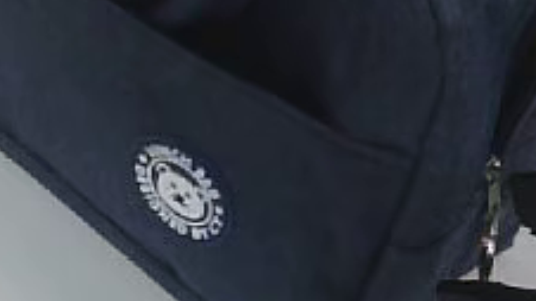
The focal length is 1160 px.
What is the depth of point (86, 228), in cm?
43.3
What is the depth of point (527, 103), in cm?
31.9
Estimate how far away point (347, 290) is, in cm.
34.5
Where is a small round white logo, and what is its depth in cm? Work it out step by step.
Location: (176, 188)
Endpoints: (139, 151), (222, 233)
Size in the image = sqrt((222 - 139)^2 + (233 - 151)^2) = 117 px
Actual size: about 3.6 cm
Depth = focal length * actual size / size in the image = 1160 * 3.6 / 117 = 35.7 cm
